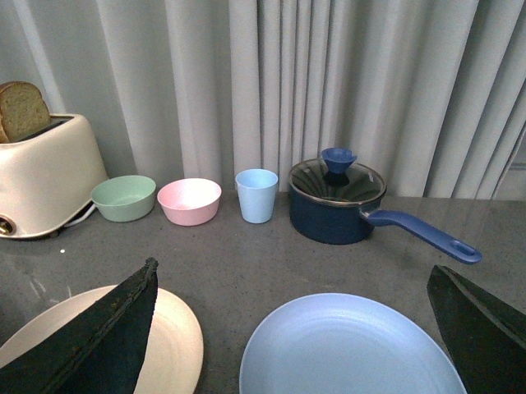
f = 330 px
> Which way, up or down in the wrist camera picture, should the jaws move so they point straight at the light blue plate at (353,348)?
Down
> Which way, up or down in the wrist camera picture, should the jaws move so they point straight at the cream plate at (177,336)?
Down
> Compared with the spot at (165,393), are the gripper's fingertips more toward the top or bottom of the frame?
Top
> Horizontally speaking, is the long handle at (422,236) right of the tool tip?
Yes
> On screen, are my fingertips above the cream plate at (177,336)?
Yes
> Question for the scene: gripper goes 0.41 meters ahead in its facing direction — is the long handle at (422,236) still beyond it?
No
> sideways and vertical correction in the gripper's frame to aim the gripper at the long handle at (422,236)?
Right: 0.205 meters and down: 0.191 meters
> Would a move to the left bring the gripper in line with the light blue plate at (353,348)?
No
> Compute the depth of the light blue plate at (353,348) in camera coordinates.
Approximately 0.379 meters
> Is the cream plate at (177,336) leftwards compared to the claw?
Yes
